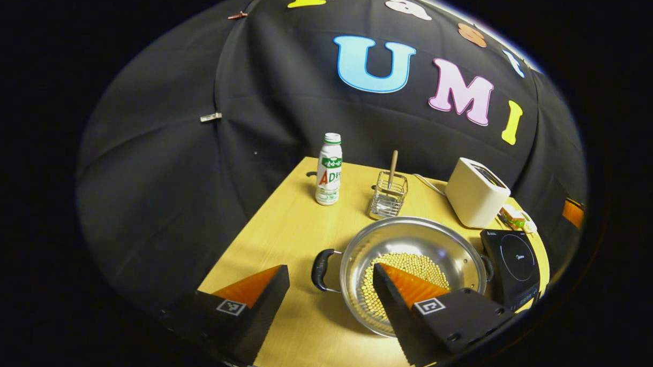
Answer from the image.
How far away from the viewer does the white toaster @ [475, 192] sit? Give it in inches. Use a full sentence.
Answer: The range from the camera to the white toaster @ [475, 192] is 14.0 inches.
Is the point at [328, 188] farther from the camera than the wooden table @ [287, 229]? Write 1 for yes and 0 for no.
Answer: 1
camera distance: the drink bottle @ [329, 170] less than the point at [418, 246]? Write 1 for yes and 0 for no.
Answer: 0
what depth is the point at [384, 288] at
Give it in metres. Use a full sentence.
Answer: The point at [384, 288] appears at a camera distance of 0.098 metres.
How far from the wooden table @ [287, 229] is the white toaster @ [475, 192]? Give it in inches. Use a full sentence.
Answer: The segment joining the white toaster @ [475, 192] and the wooden table @ [287, 229] has a length of 20.3 inches.
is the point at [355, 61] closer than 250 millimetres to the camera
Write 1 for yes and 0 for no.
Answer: 0
